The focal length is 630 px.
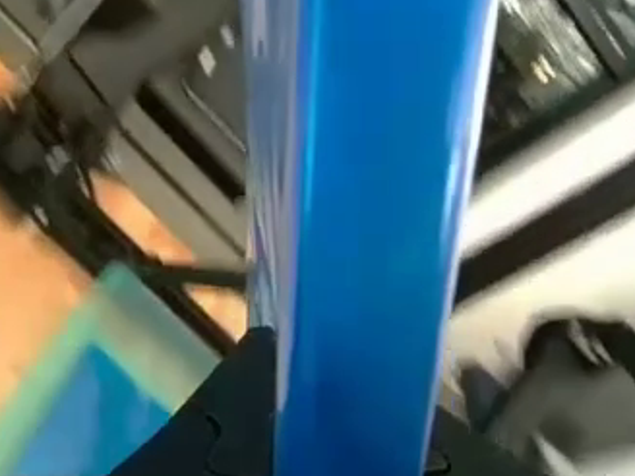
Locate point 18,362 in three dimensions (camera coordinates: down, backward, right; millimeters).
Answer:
(106, -493, -251)

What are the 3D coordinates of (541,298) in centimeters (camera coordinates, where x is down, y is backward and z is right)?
(31.7, -348.3, 113.4)

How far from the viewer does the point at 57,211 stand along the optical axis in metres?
0.61

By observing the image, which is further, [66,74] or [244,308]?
[244,308]

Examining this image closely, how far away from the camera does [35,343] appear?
519 mm

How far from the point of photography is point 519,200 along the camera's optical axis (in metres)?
3.43

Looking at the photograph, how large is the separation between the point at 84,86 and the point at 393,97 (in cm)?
56.6

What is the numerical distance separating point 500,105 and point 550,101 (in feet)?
0.83

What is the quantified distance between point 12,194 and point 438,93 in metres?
0.62

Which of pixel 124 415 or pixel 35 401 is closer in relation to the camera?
pixel 35 401

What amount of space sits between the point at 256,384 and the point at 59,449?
18.66 inches

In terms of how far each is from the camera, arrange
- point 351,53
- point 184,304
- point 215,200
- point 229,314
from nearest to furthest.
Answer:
1. point 351,53
2. point 184,304
3. point 229,314
4. point 215,200

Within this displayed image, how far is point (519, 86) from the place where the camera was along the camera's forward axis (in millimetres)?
3656

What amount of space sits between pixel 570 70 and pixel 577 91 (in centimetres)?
12.1

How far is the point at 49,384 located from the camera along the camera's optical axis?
19.95 inches

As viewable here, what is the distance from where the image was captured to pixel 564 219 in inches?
22.53

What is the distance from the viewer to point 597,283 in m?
3.48

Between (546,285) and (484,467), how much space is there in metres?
3.58

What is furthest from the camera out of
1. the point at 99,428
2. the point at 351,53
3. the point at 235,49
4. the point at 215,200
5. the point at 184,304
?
the point at 235,49

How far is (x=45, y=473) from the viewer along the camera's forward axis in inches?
18.00

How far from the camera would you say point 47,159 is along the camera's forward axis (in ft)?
1.93

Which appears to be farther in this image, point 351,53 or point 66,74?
point 66,74

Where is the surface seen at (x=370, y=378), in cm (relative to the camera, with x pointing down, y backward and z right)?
(1.2, -5.5, 0.4)
